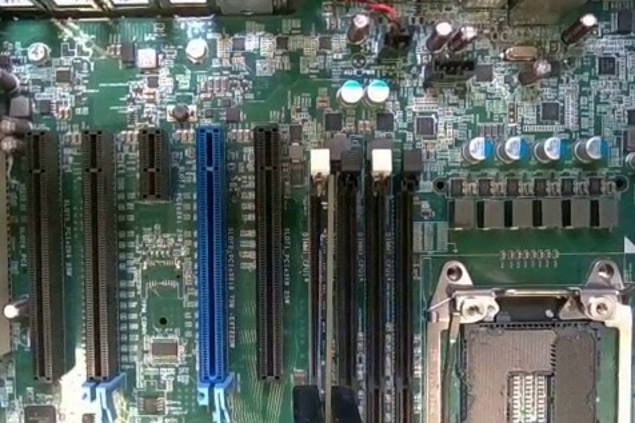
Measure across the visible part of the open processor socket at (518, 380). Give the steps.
Real span ≈ 7.6 cm
Endpoints: (427, 380), (631, 380)
Apparent span = 631 - 427 = 204 px
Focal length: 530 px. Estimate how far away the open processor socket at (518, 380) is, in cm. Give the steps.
Distance from the camera = focal length * real span / apparent span = 530 * 7.6 / 204 = 19.7 cm
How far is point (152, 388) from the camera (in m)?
0.197
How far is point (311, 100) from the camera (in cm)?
19.3
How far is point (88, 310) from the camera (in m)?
0.187
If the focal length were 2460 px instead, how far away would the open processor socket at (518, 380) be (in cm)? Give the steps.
Distance from the camera = focal length * real span / apparent span = 2460 * 7.6 / 204 = 91.6 cm
